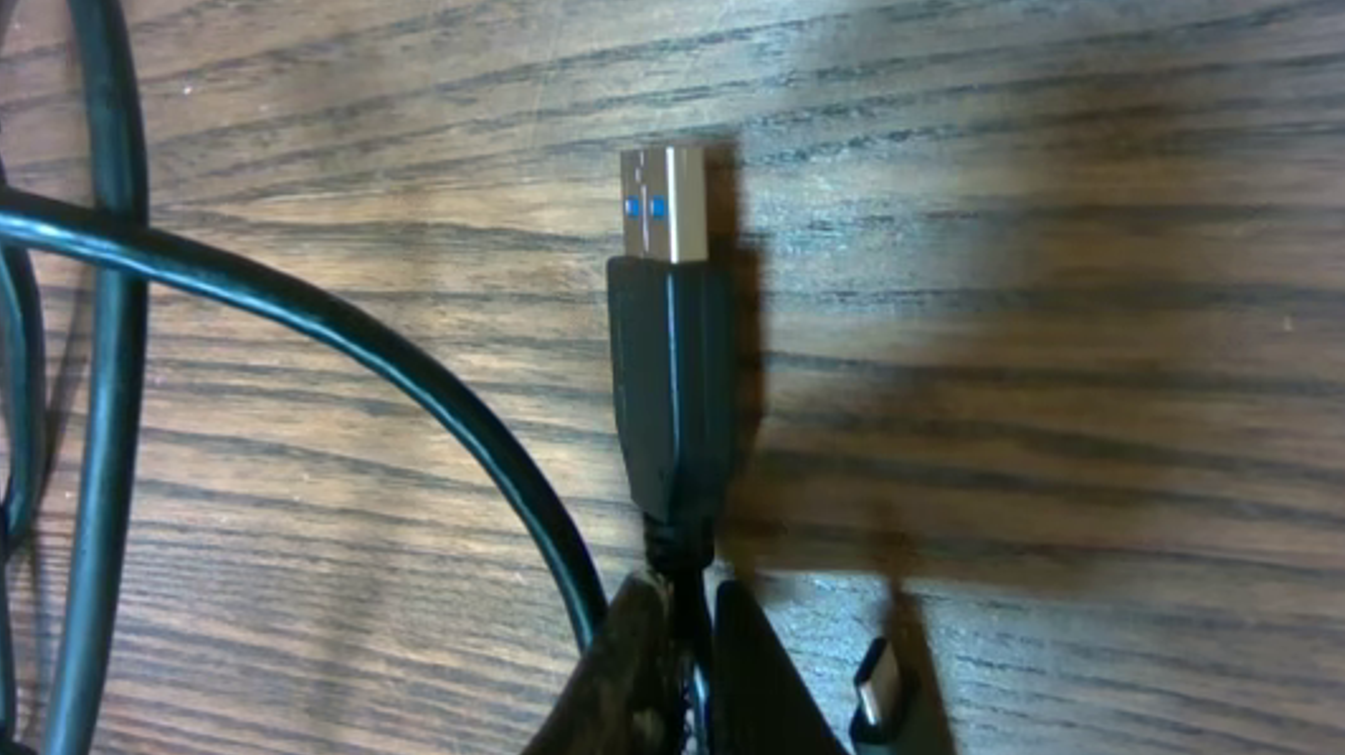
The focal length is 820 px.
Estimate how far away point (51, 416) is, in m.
0.138
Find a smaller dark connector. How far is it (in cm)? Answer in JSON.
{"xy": [897, 728], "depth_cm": 10.0}
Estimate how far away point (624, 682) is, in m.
0.067
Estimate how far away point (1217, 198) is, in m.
0.080
